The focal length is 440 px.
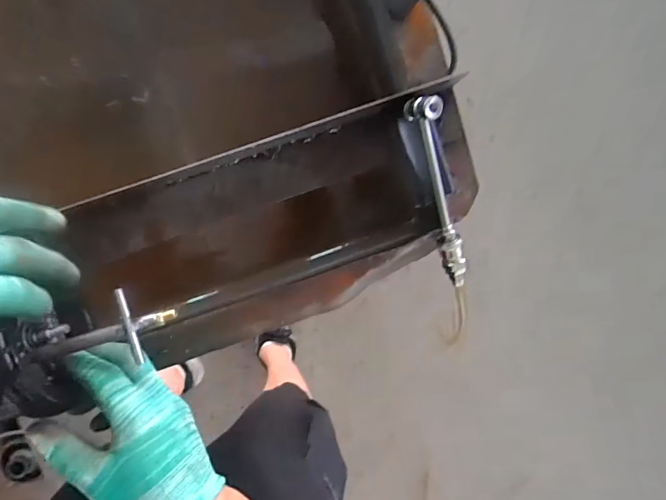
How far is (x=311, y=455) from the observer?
0.589 m

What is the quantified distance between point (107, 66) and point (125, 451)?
1.520 ft

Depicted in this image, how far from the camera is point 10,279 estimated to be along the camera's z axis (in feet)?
0.852

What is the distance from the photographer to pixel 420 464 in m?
1.286

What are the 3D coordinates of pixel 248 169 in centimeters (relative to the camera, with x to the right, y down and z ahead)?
(-7.4, -7.1, 38.6)

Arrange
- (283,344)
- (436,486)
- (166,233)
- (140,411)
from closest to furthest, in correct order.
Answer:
(140,411) → (166,233) → (283,344) → (436,486)

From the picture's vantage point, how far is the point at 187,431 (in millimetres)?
336

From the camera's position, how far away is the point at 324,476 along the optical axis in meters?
0.591

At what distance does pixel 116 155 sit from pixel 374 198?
0.348 m

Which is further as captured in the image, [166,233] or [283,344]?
[283,344]

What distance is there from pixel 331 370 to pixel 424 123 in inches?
39.68

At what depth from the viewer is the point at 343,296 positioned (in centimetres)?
40.9

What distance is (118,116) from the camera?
1.852 ft

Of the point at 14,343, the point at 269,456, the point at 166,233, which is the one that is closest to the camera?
the point at 14,343

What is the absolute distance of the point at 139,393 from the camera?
32.2 cm

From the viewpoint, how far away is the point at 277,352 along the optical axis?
3.470ft

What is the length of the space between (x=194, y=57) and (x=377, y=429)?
1079mm

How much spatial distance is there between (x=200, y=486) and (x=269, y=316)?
144 mm

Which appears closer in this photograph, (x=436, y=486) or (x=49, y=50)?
(x=49, y=50)

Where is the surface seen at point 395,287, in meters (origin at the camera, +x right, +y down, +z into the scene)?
(0.162, 0.097, 1.143)

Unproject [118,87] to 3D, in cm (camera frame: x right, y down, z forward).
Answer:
(-27.2, -20.6, 55.9)

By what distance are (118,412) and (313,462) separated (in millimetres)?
344

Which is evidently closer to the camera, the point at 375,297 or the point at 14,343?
the point at 14,343
